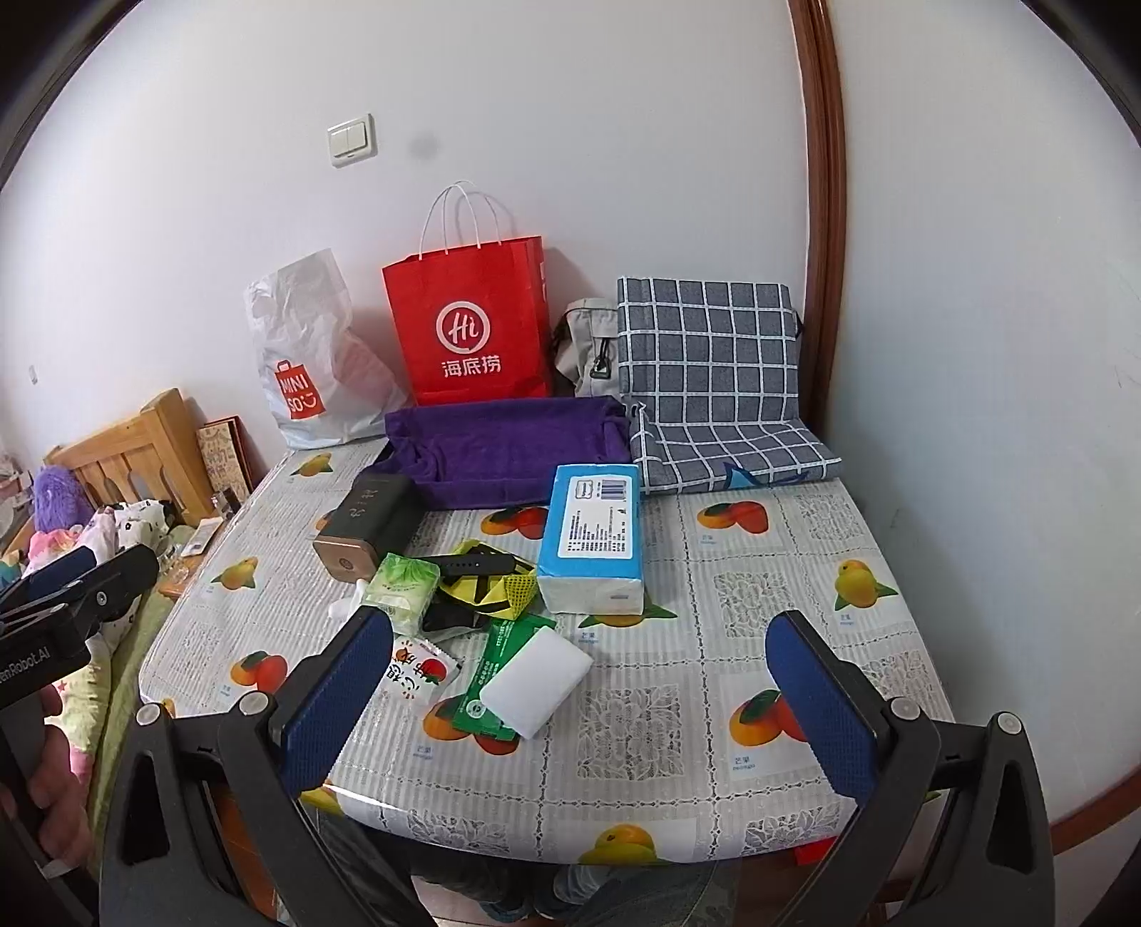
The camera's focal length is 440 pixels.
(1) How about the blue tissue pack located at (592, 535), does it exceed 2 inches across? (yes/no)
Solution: yes
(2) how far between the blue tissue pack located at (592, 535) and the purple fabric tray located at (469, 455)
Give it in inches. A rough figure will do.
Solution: 11 inches
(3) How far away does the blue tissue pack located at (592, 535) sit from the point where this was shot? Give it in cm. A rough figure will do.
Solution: 39 centimetres
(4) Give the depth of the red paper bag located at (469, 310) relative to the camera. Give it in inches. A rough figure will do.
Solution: 24 inches
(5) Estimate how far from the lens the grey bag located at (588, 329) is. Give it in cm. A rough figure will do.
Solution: 64 centimetres
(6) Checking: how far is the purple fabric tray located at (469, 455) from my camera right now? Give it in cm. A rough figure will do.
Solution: 61 centimetres
